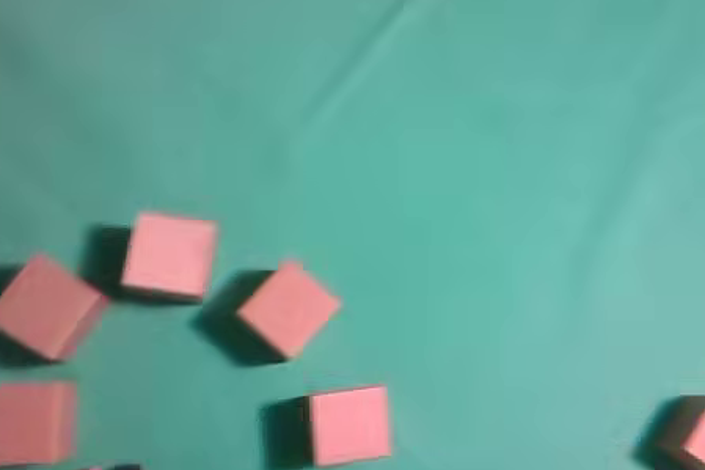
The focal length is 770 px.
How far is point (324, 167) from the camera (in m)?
0.358
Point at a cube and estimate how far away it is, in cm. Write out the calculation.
Location: (49, 308)
Edges: (23, 345), (71, 275)
Size in pixels = √((71 − 23)² + (345 − 275)²) = 85 px
Physical size ≈ 3.2 cm
Depth = focal length × physical size ÷ size in pixels = 770 × 3.2 ÷ 85 = 29.0 cm
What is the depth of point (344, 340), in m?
0.350
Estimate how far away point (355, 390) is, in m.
0.322
